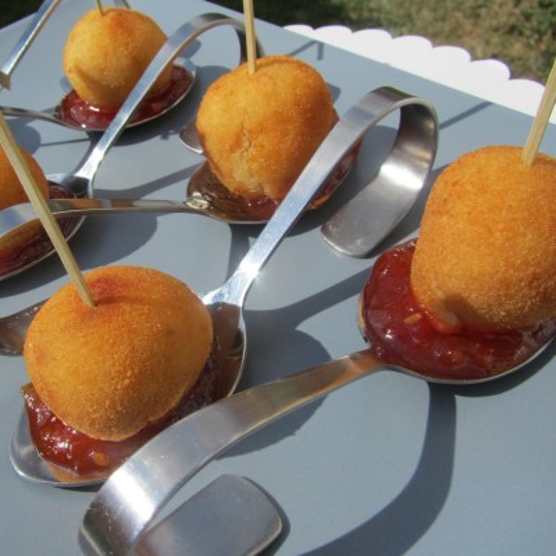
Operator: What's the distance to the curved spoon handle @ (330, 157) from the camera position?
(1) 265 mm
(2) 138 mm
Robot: (1) 265 mm
